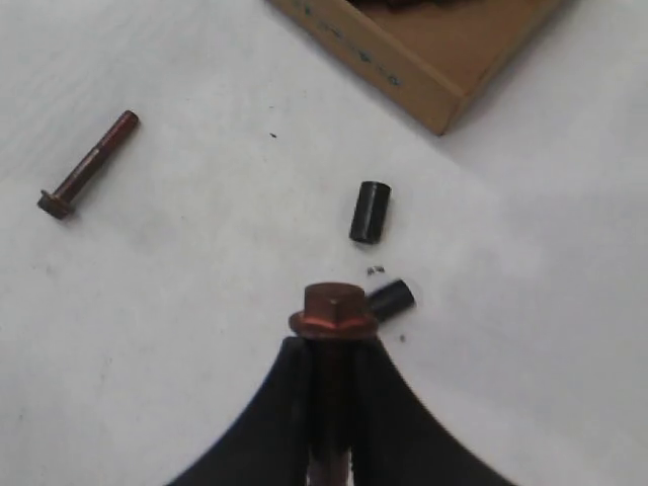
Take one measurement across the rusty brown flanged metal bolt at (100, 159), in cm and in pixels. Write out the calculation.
Actual span ≈ 7.0 cm
Edge pixels: (46, 211), (138, 124)
Span in the image = sqrt((138 - 46)^2 + (211 - 124)^2) = 127 px
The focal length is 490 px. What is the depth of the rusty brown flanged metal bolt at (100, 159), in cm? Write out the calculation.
Distance from the camera = focal length * actual span / span in the image = 490 * 7.0 / 127 = 27.0 cm
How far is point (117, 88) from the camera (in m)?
0.298
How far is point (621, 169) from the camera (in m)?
0.299
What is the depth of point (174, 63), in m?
0.302
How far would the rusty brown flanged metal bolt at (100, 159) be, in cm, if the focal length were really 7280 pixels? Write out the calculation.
Distance from the camera = focal length * actual span / span in the image = 7280 * 7.0 / 127 = 401.3 cm
